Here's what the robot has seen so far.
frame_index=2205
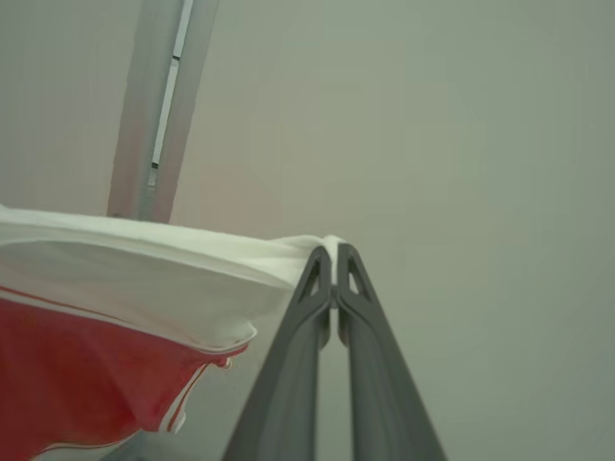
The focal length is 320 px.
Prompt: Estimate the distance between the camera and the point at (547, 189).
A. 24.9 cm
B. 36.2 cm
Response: B

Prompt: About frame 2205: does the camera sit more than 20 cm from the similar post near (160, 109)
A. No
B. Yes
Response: B

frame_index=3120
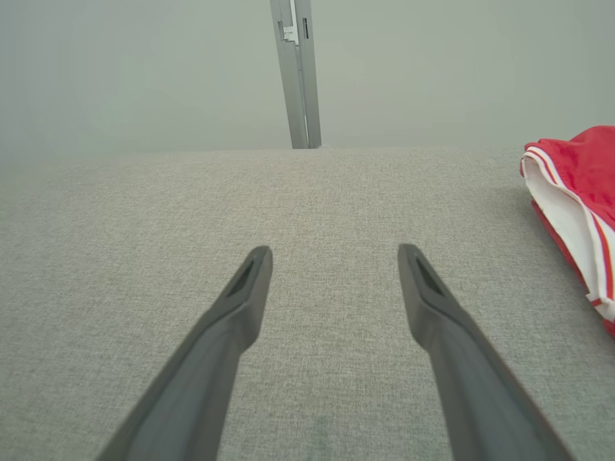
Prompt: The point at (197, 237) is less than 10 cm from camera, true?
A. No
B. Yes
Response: A

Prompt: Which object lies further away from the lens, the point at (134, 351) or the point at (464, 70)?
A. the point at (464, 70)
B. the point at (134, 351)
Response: A

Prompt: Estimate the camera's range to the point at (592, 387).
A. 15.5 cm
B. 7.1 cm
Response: A

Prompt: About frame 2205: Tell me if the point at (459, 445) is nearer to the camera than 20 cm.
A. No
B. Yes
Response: A

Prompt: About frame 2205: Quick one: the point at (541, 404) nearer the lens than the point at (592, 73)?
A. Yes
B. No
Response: B

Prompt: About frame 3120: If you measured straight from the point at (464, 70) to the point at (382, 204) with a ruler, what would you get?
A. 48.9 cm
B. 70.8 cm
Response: A

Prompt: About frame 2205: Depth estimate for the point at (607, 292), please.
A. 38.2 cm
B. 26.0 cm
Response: A

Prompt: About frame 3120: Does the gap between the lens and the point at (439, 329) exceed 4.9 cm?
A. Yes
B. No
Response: A

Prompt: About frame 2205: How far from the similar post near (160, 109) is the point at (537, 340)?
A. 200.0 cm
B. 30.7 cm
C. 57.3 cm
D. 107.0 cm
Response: C

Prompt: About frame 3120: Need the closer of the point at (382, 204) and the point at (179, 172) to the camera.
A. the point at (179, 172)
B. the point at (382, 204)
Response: B

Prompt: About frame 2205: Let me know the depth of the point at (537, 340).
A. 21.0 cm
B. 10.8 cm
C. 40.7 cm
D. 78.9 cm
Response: C

